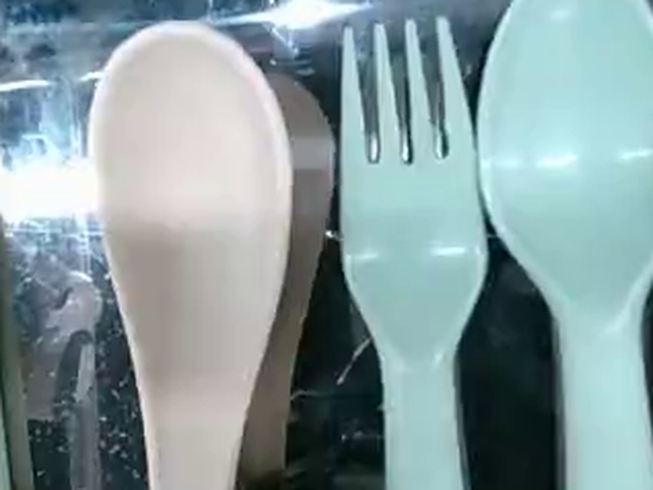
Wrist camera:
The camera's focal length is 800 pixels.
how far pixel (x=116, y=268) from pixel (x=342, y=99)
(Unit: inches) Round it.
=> 2 inches
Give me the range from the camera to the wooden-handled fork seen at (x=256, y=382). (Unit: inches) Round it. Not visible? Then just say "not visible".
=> not visible
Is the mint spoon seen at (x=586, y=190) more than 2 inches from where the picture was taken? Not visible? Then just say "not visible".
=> Yes
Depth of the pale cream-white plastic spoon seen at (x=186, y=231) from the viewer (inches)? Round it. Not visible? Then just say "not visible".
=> 5 inches
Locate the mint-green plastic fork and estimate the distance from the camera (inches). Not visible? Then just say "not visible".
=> (x=417, y=291), 6 inches
